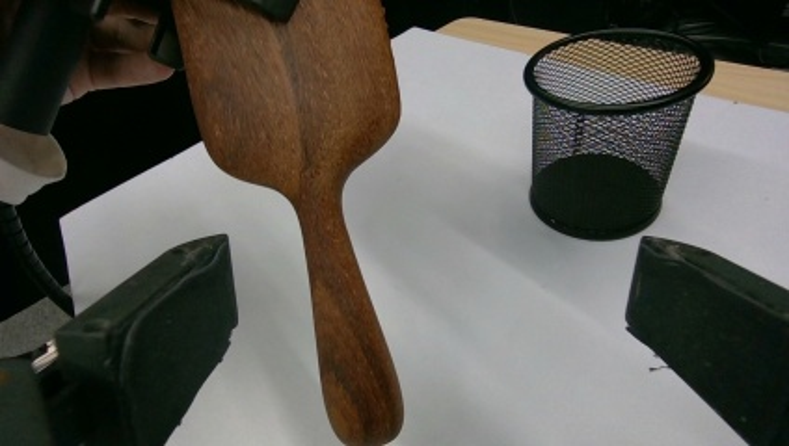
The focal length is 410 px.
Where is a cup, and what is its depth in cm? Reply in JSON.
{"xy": [615, 80], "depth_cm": 24.6}
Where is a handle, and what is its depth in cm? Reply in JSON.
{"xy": [363, 400], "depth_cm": 14.8}
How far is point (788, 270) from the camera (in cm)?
21.4
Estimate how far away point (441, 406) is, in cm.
20.7
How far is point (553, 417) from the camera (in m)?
0.19
